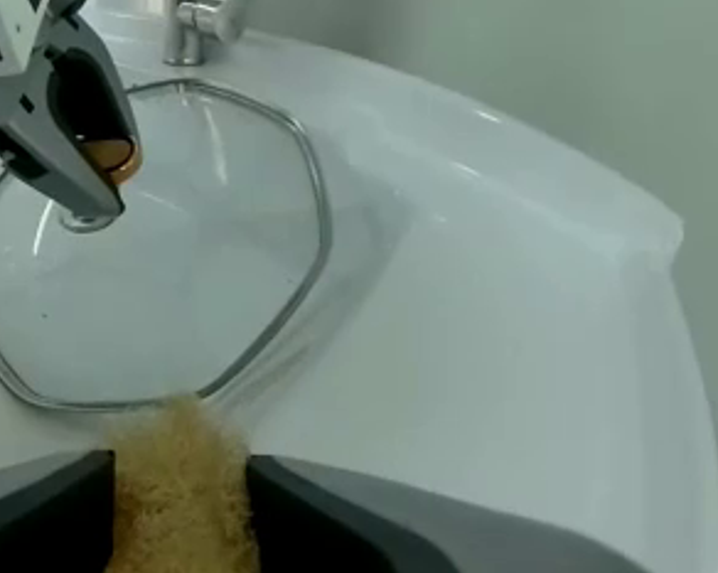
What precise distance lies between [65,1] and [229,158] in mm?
222

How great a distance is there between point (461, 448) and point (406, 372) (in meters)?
0.052

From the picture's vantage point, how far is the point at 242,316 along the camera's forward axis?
0.286m

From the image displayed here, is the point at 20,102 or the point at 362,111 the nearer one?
the point at 20,102

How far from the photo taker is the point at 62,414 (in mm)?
179

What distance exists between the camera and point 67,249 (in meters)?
0.284

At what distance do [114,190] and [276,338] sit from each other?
0.154 metres

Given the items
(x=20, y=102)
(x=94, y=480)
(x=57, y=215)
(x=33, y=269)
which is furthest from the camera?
(x=57, y=215)

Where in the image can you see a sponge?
(161, 561)

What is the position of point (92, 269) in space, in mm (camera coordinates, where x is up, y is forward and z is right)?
(15, 279, -240)

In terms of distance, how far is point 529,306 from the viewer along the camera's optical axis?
0.256m

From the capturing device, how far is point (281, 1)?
45.5 cm

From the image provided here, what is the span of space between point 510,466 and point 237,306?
0.707ft

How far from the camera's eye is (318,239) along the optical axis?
323 millimetres

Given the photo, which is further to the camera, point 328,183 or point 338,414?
point 328,183

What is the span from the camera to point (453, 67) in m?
0.443

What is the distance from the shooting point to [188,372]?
0.240 meters

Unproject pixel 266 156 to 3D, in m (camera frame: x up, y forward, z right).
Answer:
(0.115, 0.311, -0.074)
